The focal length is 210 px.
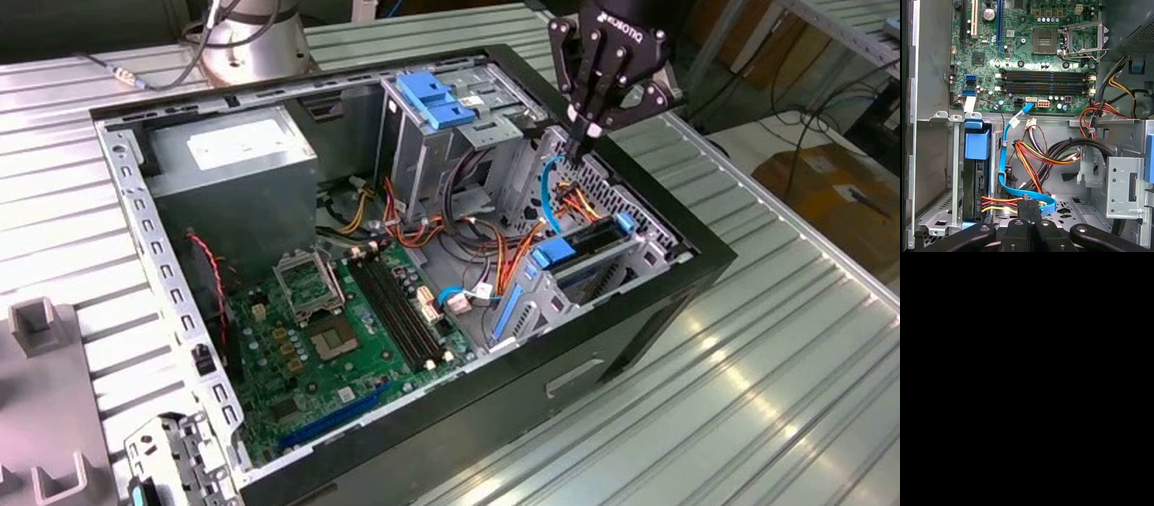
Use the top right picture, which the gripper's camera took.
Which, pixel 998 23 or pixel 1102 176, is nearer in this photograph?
pixel 1102 176

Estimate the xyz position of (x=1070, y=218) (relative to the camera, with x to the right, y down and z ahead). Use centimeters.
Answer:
(6.0, 13.0, 29.5)

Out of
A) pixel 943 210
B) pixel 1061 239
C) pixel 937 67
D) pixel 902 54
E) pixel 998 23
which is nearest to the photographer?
pixel 1061 239

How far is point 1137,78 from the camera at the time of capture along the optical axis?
36.1 centimetres

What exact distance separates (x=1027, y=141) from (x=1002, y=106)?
0.235 ft

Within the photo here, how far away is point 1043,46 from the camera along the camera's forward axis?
1.131 ft

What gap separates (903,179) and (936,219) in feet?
0.217

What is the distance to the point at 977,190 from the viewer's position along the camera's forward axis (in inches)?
8.32

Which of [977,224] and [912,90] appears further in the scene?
[912,90]

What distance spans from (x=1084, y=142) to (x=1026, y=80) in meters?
0.135

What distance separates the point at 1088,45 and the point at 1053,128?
0.148 m

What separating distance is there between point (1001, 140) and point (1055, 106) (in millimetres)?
111

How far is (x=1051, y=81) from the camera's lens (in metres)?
0.343

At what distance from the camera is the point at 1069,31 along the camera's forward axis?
1.117ft

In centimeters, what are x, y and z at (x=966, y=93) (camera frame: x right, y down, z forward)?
(-10.3, -5.4, 34.1)

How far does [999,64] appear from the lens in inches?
13.49

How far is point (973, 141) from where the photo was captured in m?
0.207

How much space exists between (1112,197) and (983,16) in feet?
1.057

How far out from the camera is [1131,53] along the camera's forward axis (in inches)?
12.82

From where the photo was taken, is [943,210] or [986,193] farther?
[943,210]

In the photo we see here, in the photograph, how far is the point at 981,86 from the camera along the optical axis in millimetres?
345

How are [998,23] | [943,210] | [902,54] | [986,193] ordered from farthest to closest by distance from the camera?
1. [998,23]
2. [943,210]
3. [986,193]
4. [902,54]

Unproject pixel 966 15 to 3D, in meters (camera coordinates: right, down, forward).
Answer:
(-0.102, -0.183, 0.339)
